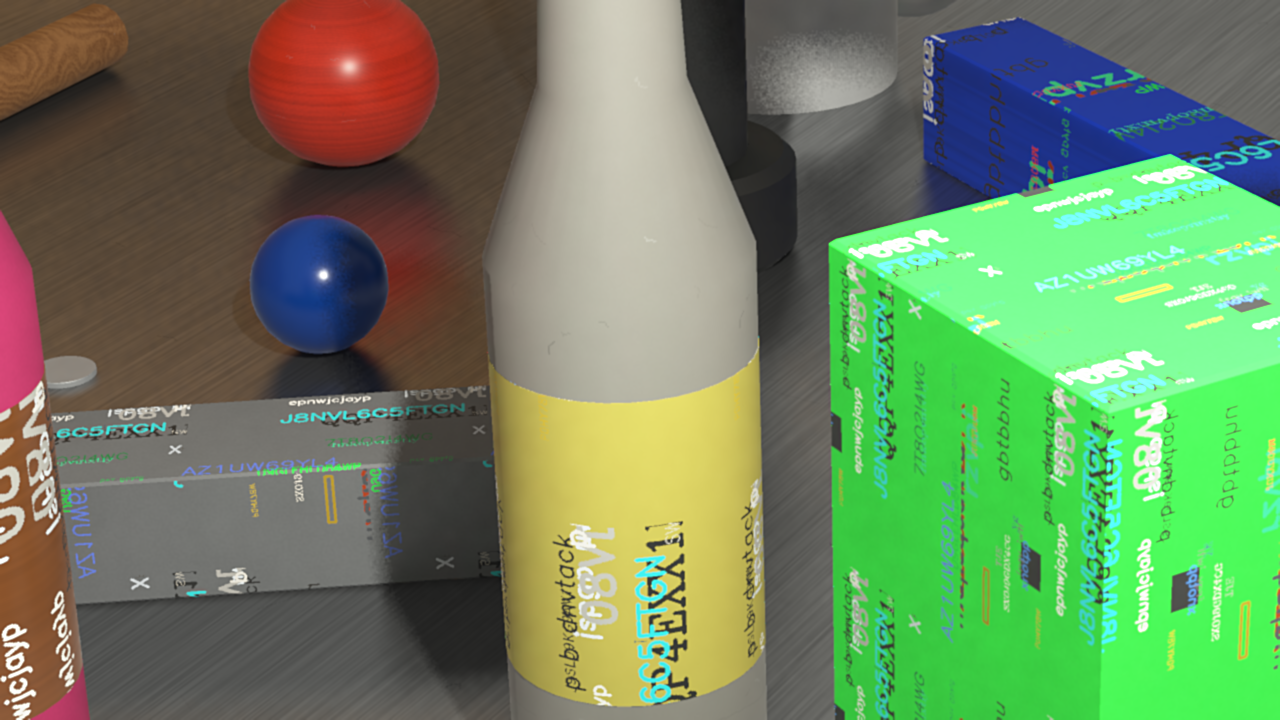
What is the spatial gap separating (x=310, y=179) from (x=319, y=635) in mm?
327

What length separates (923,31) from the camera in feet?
4.030

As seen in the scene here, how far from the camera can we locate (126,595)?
0.830m

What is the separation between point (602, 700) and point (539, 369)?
3.17 inches

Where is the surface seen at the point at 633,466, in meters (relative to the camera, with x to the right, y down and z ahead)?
(-0.001, 0.023, 0.671)

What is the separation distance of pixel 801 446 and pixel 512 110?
304 millimetres

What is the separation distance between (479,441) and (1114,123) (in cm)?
27.5

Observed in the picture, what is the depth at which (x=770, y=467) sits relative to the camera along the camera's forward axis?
88.9cm

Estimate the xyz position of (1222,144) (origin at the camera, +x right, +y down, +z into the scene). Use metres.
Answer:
(0.183, -0.068, 0.978)

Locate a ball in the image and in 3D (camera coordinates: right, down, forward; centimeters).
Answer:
[319, 284], at (-9.7, -2.3, 94.6)

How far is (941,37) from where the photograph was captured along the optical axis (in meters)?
1.080

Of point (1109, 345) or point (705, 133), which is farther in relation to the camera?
point (705, 133)

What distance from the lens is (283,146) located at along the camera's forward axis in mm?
1109

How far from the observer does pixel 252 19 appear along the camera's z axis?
1.273 meters

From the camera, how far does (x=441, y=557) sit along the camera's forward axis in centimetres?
83.2

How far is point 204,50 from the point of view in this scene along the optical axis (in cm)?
123.9

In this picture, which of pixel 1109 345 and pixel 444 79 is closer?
pixel 1109 345

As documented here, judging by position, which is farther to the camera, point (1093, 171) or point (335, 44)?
point (335, 44)
